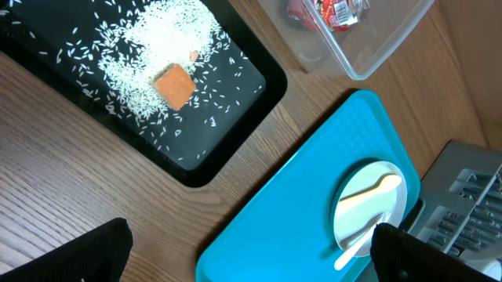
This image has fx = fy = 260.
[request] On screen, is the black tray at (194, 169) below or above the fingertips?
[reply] Above
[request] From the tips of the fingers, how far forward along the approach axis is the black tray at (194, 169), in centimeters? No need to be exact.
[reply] 21 cm
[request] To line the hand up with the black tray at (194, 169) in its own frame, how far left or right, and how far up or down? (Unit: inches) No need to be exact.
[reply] 3 in to the left and 4 in down
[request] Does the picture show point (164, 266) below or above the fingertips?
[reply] Below
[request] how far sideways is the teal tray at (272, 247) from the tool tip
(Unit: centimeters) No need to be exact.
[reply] 3 cm to the right
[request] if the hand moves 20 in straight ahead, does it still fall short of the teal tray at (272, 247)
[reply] No
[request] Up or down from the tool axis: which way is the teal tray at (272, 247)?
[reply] Down
